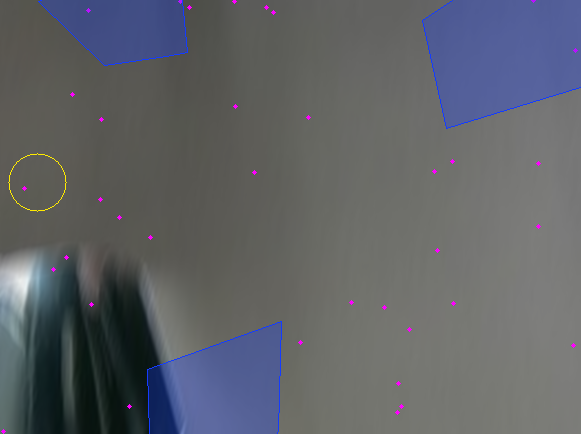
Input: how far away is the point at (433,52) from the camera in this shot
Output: 41.1 centimeters
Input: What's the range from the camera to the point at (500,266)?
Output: 39.7 centimeters
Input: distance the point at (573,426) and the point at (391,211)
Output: 11.1 centimeters
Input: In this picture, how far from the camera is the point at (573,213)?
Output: 39.7 centimeters
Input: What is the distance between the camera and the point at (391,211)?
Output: 40.4 centimeters
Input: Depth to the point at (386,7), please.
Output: 41.6 centimeters
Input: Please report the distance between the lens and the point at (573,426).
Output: 38.5 centimeters
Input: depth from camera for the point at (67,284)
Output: 40.4 centimeters
